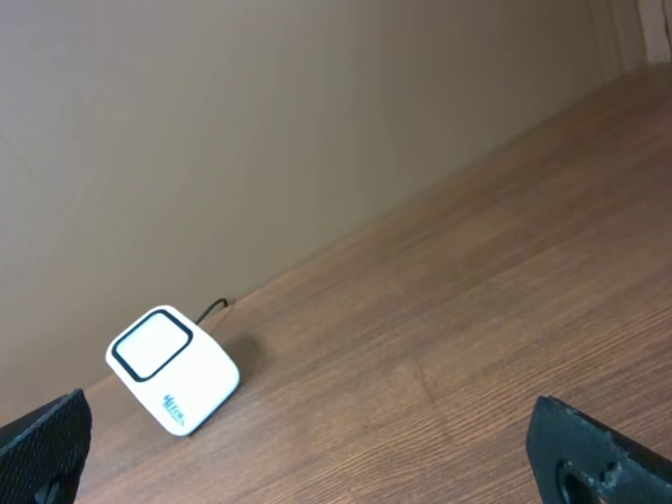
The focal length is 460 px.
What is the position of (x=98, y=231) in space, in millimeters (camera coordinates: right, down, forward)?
(-309, -26, 571)

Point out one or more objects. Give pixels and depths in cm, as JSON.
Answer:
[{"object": "scanner", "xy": [171, 370], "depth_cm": 43.0}, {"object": "table", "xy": [496, 280], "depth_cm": 40.6}]

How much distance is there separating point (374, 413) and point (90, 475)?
0.326 m

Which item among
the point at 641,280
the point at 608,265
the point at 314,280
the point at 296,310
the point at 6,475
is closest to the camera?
the point at 6,475

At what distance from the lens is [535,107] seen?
2.061ft

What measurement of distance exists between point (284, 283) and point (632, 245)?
38.9cm

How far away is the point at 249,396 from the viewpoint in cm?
43.7

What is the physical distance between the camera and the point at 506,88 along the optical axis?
2.001 ft

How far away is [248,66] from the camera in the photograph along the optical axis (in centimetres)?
53.4

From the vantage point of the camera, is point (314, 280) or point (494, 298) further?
point (314, 280)

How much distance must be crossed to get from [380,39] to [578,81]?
0.935 feet

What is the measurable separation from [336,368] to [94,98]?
414mm

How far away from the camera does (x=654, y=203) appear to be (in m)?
0.391

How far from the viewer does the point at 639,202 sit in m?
0.402

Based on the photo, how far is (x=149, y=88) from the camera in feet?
1.706

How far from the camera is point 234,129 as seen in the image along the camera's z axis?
21.98 inches

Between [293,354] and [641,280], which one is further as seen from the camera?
[293,354]

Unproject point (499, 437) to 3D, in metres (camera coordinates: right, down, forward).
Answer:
(0.099, 0.113, 0.282)
